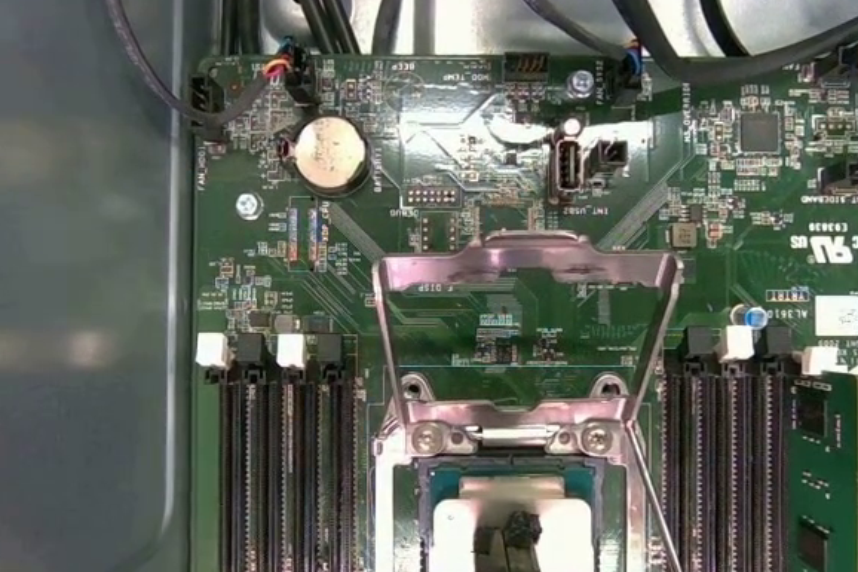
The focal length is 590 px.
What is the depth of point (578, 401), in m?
0.164
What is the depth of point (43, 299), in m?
0.112
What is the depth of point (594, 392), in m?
0.168
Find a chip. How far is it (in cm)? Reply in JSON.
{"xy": [759, 127], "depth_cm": 17.0}
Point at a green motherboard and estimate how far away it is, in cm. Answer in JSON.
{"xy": [791, 189], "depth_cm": 17.0}
